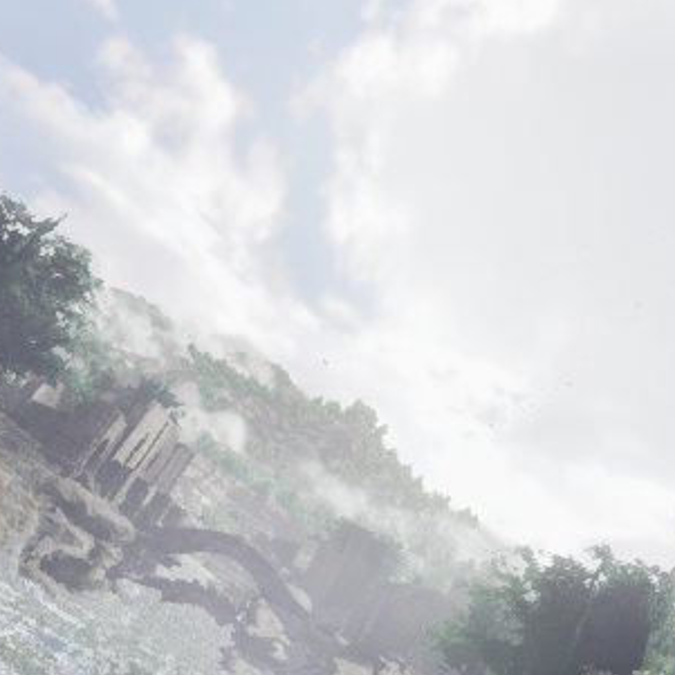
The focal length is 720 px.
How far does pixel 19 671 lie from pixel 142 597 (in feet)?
62.7

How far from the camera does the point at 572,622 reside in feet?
113

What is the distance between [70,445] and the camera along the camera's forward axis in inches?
2423

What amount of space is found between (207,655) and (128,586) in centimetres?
634

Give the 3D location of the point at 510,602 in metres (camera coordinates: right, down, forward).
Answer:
(8.89, 13.25, 35.30)

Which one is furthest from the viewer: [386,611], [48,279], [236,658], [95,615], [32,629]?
[386,611]

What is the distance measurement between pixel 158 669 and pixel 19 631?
7.60 m

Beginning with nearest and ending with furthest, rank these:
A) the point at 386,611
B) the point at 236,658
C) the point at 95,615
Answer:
1. the point at 95,615
2. the point at 236,658
3. the point at 386,611

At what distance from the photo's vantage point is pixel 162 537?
204 ft

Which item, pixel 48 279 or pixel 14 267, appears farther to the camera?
pixel 48 279

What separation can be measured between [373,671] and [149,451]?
38140 mm

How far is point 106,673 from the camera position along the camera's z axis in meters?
27.3

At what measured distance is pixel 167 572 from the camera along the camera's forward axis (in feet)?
198

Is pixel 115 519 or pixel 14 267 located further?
pixel 115 519

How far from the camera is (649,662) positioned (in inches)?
1227

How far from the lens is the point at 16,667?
24.8 metres

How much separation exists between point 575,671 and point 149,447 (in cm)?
5802

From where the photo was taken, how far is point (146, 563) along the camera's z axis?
194 feet

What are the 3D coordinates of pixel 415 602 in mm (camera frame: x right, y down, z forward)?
(7130, 22248, 60645)

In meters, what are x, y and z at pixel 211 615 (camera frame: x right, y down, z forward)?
(-8.32, 19.84, 54.00)

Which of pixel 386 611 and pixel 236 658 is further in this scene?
pixel 386 611

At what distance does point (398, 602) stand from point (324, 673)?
541 inches

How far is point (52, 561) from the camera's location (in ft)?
136
